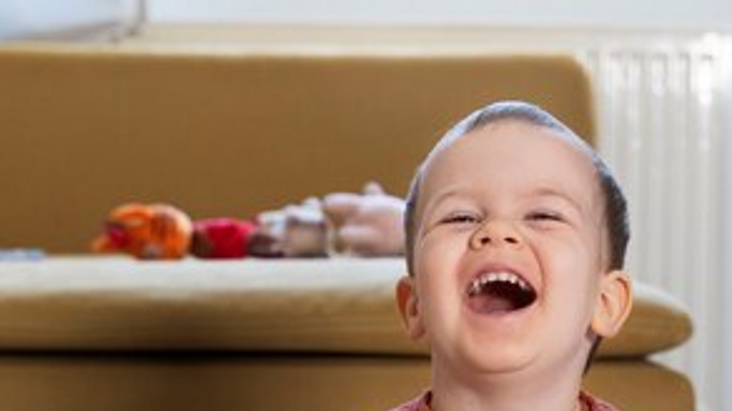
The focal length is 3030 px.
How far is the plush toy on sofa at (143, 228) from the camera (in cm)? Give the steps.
Edge pixels: (94, 240), (193, 240)
Actual size ~ 9.2 cm
Size in pixels = 193 - 94 = 99 px
Distance = focal length * actual size / size in pixels = 3030 * 9.2 / 99 = 281.6 cm
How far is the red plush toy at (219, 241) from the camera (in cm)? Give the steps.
Edge pixels: (191, 238), (255, 238)
Actual size ~ 6.0 cm
Size in pixels = 255 - 191 = 64 px
Distance = focal length * actual size / size in pixels = 3030 * 6.0 / 64 = 284.1 cm
